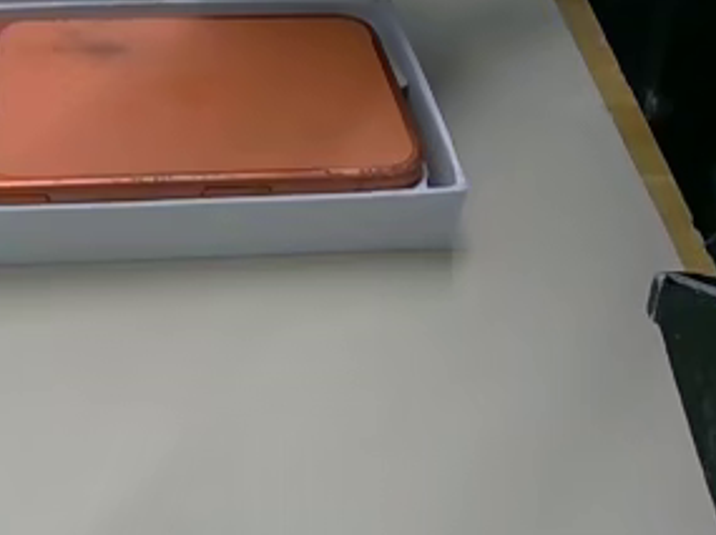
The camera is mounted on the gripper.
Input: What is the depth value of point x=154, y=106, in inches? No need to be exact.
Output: roughly 10 in
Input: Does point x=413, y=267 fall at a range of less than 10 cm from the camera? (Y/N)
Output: N
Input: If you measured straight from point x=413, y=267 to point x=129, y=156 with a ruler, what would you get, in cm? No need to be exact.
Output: roughly 8 cm
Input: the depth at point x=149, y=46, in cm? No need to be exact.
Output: roughly 27 cm
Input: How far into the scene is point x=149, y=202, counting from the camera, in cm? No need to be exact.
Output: roughly 24 cm
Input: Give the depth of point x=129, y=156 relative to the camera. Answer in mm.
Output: roughly 242 mm
